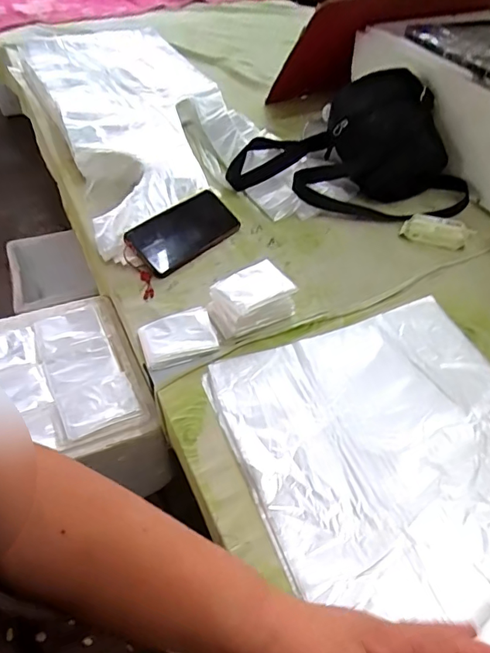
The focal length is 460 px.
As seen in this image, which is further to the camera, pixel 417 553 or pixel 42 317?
pixel 42 317

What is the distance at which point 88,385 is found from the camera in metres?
0.572

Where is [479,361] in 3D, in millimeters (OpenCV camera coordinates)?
(271, 42, 517)

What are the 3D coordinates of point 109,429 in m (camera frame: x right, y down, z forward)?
(-0.157, 0.123, 0.536)

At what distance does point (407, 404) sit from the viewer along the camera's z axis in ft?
1.566

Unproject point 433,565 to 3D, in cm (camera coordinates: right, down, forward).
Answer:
(16.0, 20.2, 35.5)

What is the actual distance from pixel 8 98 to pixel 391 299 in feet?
7.960

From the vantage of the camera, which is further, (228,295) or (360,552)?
(228,295)

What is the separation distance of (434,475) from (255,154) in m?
0.631

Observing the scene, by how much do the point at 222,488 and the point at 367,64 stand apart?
0.820 meters

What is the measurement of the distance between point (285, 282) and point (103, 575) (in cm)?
38.4

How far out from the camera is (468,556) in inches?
14.19

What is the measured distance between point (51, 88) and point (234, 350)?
85.9cm

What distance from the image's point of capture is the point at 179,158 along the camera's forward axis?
771mm

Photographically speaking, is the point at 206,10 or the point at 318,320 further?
the point at 206,10

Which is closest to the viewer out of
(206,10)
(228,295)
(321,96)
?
(228,295)

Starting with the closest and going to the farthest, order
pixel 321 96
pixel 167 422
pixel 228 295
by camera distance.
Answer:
pixel 167 422
pixel 228 295
pixel 321 96

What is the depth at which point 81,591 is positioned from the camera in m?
0.272

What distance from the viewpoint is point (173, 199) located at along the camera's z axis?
737 mm

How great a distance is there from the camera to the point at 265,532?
0.390 meters

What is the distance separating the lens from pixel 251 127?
90.0 cm

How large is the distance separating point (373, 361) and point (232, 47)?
114.3 cm

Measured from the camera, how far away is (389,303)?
0.598m
